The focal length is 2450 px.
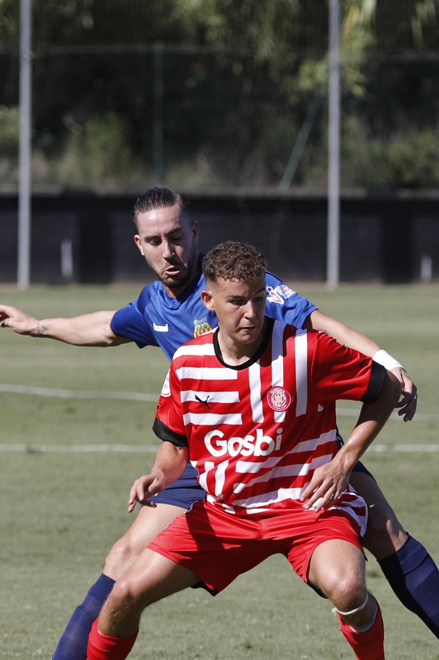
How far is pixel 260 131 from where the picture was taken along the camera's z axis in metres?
62.4

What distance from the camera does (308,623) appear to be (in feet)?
38.4

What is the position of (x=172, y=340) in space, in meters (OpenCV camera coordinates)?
(-0.19, 0.04, 9.91)

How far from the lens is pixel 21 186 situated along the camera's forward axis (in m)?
54.2

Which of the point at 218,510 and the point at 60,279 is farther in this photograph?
the point at 60,279

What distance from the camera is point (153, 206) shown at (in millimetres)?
9573

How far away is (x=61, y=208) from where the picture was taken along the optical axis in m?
55.6

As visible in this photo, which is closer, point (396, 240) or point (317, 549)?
point (317, 549)

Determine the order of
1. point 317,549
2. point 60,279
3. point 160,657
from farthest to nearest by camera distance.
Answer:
point 60,279, point 160,657, point 317,549

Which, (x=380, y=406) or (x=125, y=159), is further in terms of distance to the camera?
(x=125, y=159)

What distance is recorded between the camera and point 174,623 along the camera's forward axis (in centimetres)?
1177

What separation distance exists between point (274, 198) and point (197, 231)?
156ft

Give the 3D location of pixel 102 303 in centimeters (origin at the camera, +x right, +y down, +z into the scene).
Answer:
(-216, -49, 4509)

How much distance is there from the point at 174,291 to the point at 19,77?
52509 millimetres

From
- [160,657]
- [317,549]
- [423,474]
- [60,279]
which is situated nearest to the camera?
[317,549]

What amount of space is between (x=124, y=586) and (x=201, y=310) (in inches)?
57.8

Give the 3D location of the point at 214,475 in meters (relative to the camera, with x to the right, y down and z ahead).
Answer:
(-0.02, 0.52, 8.67)

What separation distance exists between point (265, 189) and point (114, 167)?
4.24 meters

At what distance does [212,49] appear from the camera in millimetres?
63434

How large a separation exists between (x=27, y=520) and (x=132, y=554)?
650 cm

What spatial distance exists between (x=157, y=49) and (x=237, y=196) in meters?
5.78

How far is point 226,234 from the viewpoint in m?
56.9

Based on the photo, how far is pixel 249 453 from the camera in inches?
336
